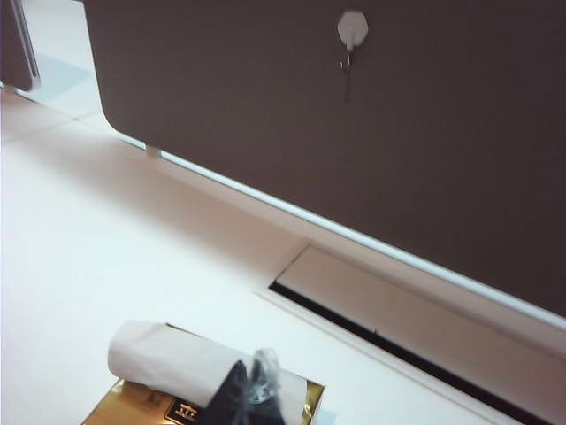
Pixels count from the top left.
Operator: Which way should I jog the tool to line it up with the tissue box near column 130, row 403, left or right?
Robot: left
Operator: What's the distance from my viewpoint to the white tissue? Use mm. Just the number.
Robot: 258
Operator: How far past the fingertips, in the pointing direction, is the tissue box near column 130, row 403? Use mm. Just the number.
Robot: 94
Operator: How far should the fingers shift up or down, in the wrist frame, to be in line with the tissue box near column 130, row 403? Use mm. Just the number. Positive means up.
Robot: -161
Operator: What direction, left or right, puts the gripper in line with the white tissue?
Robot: left
